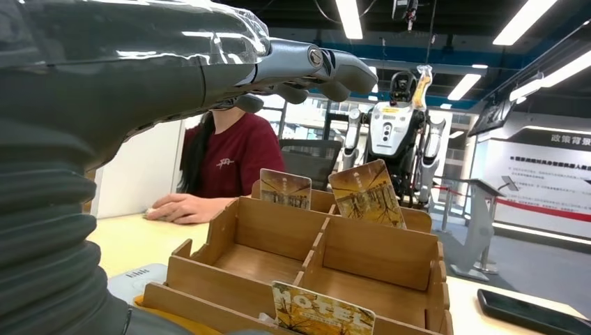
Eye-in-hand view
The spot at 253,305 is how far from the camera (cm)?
18

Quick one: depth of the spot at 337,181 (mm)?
244

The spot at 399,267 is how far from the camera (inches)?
9

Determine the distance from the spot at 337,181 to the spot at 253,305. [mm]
112

